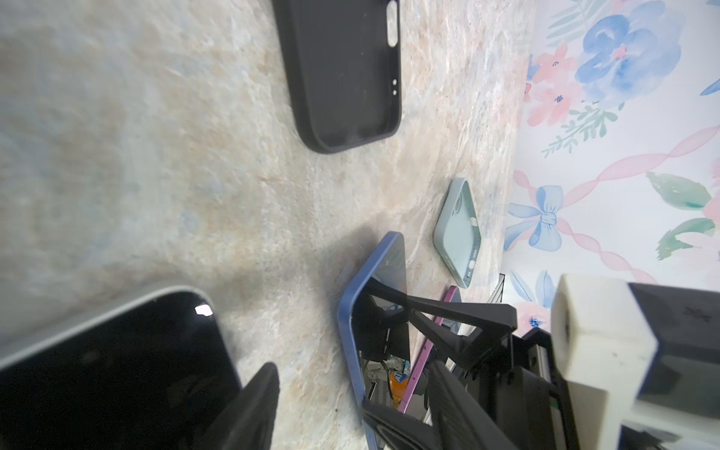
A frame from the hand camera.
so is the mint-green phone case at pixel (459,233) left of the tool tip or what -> no
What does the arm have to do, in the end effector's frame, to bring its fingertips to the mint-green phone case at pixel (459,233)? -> right by 13.2 cm, down by 5.1 cm and forward by 20.5 cm
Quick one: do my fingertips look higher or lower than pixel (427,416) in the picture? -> higher
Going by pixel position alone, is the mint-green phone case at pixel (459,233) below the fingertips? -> no
